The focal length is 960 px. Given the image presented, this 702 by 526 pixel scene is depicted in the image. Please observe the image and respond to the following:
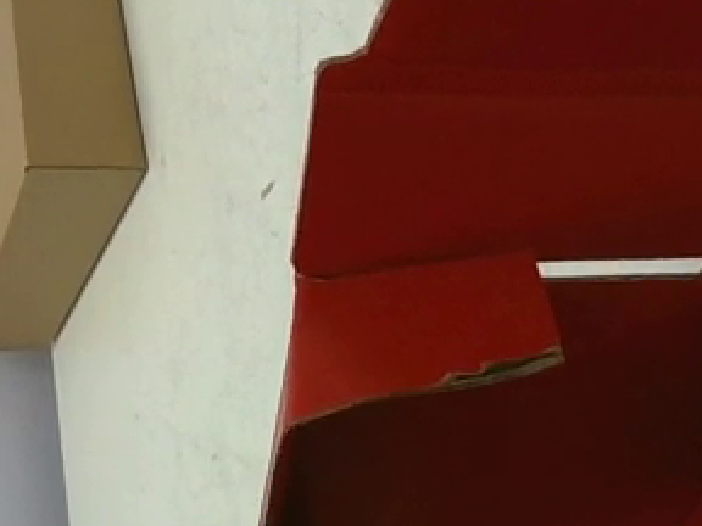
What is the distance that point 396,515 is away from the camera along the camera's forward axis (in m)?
0.138

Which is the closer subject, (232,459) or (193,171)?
(232,459)

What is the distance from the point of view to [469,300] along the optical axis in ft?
0.361

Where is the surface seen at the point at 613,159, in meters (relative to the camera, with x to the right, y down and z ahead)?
(0.029, -0.012, 0.110)

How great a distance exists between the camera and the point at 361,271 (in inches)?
4.50

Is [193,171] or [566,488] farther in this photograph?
[193,171]

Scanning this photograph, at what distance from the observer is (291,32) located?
33.1 centimetres

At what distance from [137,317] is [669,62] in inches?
16.91

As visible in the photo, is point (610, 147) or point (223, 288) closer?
point (610, 147)

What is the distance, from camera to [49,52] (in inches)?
18.92

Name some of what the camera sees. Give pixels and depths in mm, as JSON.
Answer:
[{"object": "box", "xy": [642, 105], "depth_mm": 104}]

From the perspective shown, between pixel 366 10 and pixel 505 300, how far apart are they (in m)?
0.194

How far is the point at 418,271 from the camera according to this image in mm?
115

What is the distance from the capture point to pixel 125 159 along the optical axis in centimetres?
47.2

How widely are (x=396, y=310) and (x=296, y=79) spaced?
0.234m

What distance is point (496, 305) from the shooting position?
10.9 cm

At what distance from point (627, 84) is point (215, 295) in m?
0.314

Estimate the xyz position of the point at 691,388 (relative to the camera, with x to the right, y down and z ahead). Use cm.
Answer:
(4.6, 1.7, 13.6)
